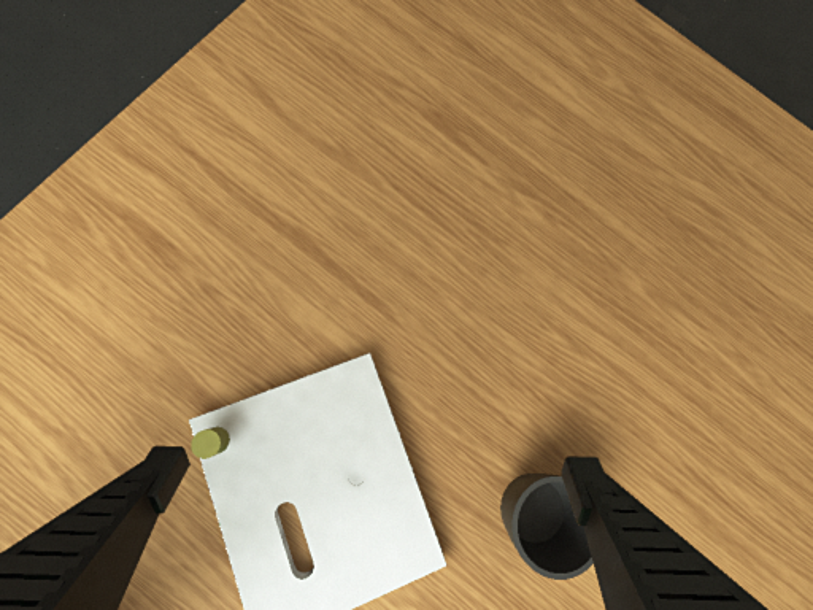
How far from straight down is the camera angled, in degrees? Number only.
12

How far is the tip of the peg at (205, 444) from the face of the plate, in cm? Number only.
3

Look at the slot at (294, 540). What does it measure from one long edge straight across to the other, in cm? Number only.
2

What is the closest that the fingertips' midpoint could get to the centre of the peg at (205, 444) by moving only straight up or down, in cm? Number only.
15

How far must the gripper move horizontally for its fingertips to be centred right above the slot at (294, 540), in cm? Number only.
14

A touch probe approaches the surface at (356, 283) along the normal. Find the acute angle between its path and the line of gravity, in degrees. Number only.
0

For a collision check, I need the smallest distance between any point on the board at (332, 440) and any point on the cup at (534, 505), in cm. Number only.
7

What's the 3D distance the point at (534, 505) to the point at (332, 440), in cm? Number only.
22

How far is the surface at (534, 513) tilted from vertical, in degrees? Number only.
90

